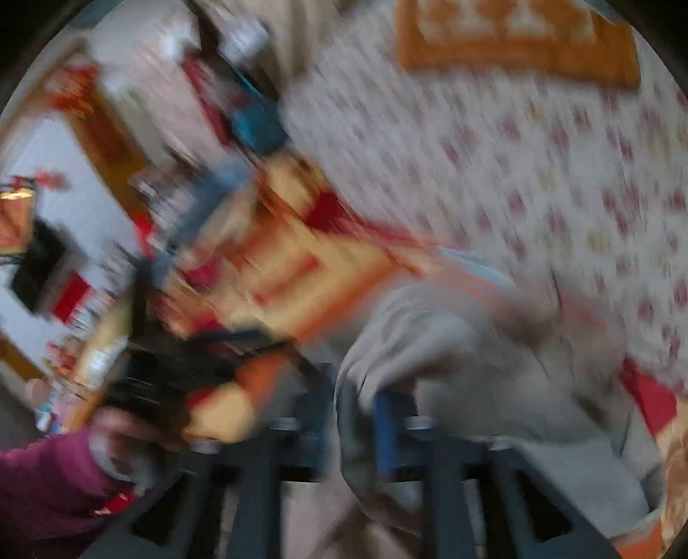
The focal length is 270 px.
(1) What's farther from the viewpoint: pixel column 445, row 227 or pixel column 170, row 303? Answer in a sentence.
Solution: Out of pixel column 445, row 227 and pixel column 170, row 303, the one further from the camera is pixel column 170, row 303.
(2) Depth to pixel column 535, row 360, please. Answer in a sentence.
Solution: The distance from the camera to pixel column 535, row 360 is 22.0 cm.
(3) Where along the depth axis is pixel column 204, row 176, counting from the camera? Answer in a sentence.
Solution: From where the picture was taken, pixel column 204, row 176 is about 55.4 cm away.
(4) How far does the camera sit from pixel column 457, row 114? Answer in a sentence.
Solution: The z-distance from the camera to pixel column 457, row 114 is 29.7 cm.
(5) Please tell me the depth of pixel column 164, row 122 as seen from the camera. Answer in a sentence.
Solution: The camera is separated from pixel column 164, row 122 by 103.8 cm.
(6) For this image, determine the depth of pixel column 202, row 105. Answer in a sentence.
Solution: Looking through the camera, pixel column 202, row 105 is about 73.7 cm away.
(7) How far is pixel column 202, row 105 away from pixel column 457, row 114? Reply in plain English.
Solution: Straight-line distance, pixel column 202, row 105 to pixel column 457, row 114: 102.6 cm.
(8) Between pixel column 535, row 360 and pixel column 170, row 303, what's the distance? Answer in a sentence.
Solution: The 3D distance between pixel column 535, row 360 and pixel column 170, row 303 comes to 68.9 cm.
